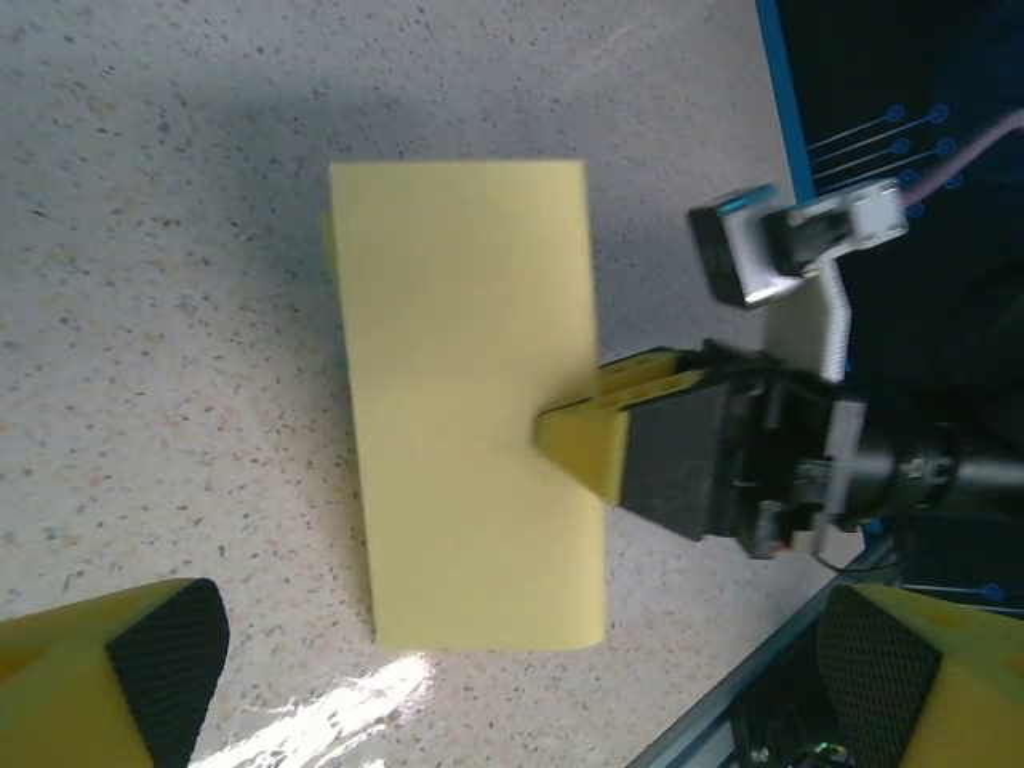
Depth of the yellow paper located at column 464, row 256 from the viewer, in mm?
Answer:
Roughly 226 millimeters from the viewpoint.
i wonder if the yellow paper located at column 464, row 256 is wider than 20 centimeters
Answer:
No.
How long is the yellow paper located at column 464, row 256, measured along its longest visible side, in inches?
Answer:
I make the yellow paper located at column 464, row 256 about 7.5 inches.
